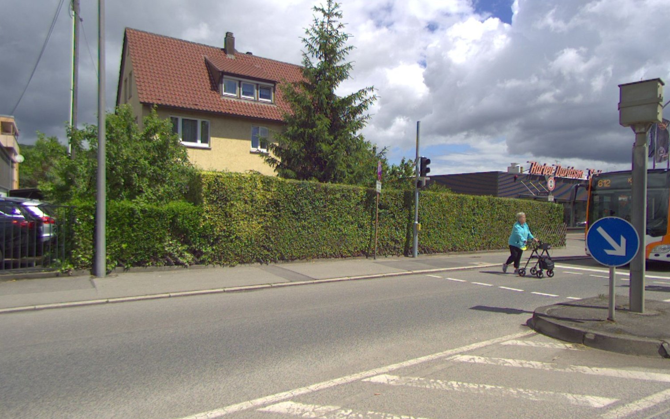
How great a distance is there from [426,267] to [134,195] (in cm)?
734

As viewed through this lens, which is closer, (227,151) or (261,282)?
(261,282)

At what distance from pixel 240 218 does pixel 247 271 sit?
5.06ft

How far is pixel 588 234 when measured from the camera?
5648 mm

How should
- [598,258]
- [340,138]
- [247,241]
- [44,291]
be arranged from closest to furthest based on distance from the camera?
1. [598,258]
2. [44,291]
3. [247,241]
4. [340,138]

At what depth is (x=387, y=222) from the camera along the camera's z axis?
44.8 ft

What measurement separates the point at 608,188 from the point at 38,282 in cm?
1576

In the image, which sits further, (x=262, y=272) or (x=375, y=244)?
(x=375, y=244)

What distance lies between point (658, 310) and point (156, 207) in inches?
362

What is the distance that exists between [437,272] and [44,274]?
28.3 ft

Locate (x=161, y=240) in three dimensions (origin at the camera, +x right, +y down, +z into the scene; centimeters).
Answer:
(-390, 66, 968)

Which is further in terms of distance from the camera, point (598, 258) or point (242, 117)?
point (242, 117)

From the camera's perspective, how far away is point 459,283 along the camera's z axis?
9.30 m

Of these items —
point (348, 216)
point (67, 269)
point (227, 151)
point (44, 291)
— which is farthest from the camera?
point (227, 151)

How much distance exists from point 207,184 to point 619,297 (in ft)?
27.4

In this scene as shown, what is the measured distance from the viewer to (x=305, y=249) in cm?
1192

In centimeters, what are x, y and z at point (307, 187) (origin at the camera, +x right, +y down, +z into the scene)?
(-75, -58, 1179)

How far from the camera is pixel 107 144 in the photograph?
32.7 feet

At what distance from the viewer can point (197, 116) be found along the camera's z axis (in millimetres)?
23062

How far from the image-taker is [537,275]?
1055 centimetres

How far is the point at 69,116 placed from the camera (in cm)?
981

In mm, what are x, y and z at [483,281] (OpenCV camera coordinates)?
(3216, 1501, 9505)

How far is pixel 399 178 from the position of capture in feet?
87.4
